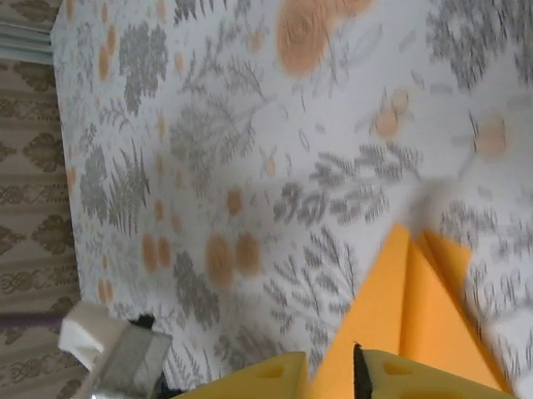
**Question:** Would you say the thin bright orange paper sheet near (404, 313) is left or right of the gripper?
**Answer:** Right.

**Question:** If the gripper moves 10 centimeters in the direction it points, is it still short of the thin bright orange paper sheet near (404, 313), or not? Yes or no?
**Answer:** No.

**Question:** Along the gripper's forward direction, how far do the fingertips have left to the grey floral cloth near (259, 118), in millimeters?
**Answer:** 178 millimeters.

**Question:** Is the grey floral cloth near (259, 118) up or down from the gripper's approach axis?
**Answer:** Up.

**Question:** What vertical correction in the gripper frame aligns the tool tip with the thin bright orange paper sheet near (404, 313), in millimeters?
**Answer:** Down 40 millimeters.

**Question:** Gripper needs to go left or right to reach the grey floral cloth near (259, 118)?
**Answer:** Left.

